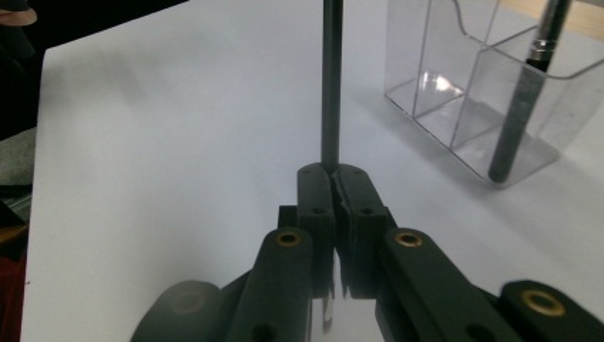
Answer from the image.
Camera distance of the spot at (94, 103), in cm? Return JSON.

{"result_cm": 34.2}

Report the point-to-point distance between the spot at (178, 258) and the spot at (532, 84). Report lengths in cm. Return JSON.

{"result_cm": 22.1}

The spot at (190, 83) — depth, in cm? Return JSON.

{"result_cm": 33.8}

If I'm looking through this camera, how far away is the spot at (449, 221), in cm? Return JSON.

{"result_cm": 18.9}

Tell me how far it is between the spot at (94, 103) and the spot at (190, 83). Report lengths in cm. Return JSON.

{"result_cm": 11.0}

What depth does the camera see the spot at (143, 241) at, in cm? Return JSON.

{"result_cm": 21.8}

